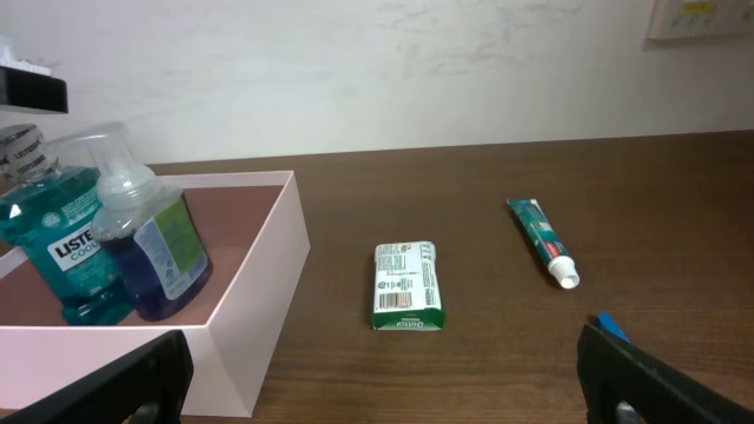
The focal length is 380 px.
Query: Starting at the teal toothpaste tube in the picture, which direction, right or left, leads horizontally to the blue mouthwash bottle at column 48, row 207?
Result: Left
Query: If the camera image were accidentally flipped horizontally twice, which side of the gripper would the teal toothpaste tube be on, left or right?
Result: Right
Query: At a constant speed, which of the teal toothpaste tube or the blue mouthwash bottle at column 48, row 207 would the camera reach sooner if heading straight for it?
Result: The blue mouthwash bottle
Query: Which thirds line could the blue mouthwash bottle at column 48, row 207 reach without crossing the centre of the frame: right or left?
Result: Left
